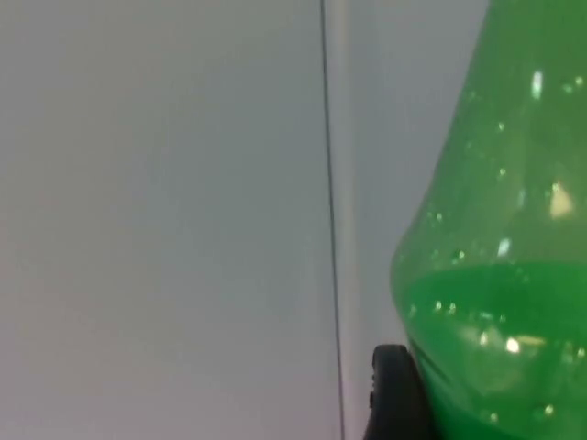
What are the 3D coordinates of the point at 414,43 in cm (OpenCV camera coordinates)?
(8.1, -12.9, 39.1)

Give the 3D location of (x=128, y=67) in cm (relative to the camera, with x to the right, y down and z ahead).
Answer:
(-11.3, -10.9, 38.0)

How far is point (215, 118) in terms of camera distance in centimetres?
40.7

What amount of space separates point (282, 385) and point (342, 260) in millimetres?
114

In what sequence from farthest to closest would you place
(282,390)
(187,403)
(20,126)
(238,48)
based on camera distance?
(282,390) → (187,403) → (238,48) → (20,126)

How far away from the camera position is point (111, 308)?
400 mm

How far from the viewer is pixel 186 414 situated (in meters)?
0.437

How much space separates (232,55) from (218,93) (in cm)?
2.9

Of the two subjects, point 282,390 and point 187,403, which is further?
point 282,390

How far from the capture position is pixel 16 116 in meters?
0.360

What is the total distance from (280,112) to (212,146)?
0.191 ft

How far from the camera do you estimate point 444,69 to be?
38.1 cm

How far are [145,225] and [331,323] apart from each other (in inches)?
6.82

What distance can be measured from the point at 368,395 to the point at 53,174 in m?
0.318

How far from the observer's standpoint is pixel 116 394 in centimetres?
41.2

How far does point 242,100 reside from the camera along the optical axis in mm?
413

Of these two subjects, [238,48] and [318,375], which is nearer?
[238,48]

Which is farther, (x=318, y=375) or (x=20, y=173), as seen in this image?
(x=318, y=375)

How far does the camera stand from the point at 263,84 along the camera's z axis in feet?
1.368

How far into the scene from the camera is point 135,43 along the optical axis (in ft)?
1.247

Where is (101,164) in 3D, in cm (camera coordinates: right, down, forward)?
(-13.2, -4.4, 38.3)

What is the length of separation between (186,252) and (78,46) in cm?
15.5

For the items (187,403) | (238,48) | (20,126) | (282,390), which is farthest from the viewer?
(282,390)
